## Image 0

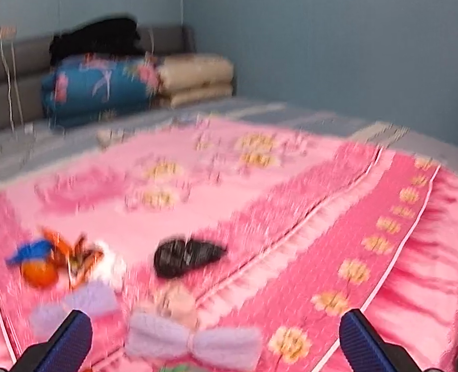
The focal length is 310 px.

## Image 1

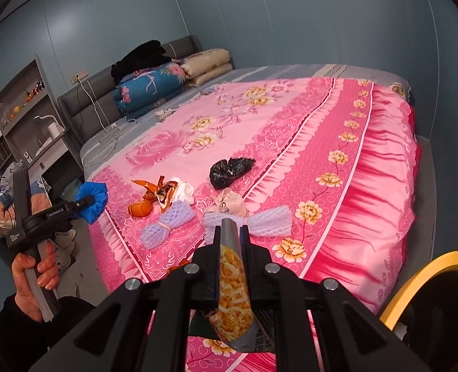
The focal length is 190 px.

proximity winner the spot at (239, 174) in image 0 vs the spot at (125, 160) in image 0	spot at (239, 174) in image 0
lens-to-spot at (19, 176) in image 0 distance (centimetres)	91
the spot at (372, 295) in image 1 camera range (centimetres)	18
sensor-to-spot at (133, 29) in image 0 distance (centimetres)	162
